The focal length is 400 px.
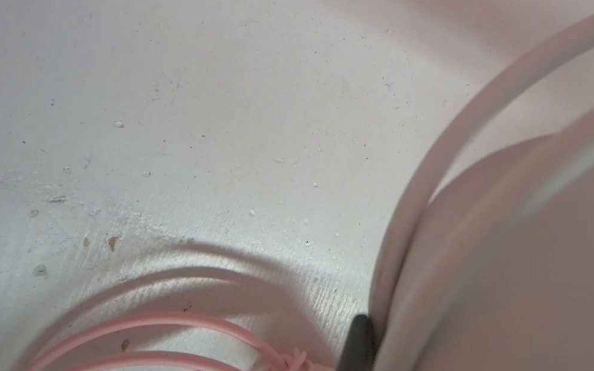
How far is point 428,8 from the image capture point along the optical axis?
0.788 ft

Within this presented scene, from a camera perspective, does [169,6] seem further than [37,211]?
No

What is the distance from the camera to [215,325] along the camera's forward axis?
0.859 feet

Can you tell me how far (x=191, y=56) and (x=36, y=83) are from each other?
0.072m

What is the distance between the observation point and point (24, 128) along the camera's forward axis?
0.753 feet

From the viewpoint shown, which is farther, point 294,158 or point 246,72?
point 294,158

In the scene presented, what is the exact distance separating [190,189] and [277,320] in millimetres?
106

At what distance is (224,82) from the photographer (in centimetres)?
23.6

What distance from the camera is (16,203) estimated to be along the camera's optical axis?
0.242m

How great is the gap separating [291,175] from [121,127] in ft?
0.317

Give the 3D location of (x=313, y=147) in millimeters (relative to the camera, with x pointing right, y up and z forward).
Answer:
(13, 24, 260)

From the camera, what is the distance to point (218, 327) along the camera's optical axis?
26.2 cm

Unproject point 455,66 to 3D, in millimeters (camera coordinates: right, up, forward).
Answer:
(111, 77, 258)

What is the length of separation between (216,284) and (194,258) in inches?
0.87

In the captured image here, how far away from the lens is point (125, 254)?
0.262 metres

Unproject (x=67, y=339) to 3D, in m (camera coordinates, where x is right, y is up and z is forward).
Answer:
(-0.117, -0.073, 0.259)

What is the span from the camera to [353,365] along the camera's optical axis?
0.081 m

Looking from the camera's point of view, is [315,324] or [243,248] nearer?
[243,248]

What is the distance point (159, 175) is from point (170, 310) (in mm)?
81

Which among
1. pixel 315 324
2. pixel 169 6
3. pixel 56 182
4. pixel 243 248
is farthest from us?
pixel 315 324

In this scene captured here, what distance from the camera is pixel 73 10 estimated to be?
213 millimetres

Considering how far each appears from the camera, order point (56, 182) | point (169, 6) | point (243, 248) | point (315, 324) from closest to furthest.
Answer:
point (169, 6) < point (56, 182) < point (243, 248) < point (315, 324)

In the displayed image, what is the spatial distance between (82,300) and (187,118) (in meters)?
0.113
